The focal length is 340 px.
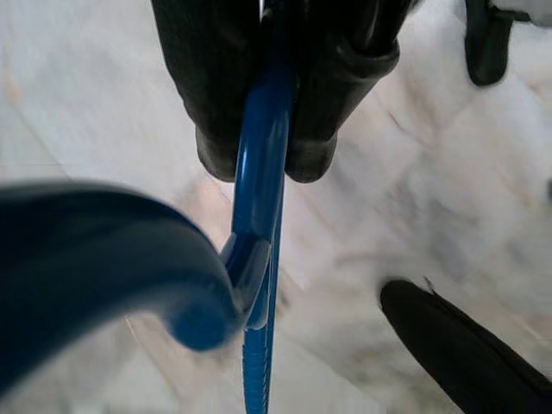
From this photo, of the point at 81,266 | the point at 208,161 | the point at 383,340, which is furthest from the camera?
the point at 383,340

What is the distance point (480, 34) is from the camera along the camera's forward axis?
57.3 centimetres

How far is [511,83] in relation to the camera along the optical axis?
601 millimetres

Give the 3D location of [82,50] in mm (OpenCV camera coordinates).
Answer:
(-334, -284, 587)

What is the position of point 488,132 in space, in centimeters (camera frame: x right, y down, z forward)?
(39.2, -14.9, 62.0)

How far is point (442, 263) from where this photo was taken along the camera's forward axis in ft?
2.198

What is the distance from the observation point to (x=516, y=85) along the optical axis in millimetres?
602

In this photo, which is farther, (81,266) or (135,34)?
(135,34)

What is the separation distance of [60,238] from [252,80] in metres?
0.042

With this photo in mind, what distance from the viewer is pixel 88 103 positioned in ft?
1.977

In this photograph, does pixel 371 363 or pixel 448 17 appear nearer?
pixel 448 17

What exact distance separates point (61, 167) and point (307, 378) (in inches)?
25.04

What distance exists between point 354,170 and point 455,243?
0.252 meters

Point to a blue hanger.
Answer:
[259, 198]

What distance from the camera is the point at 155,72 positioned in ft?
1.945

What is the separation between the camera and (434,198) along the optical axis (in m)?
0.643

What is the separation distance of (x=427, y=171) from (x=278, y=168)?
2.084ft

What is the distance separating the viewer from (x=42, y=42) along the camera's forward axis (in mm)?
585
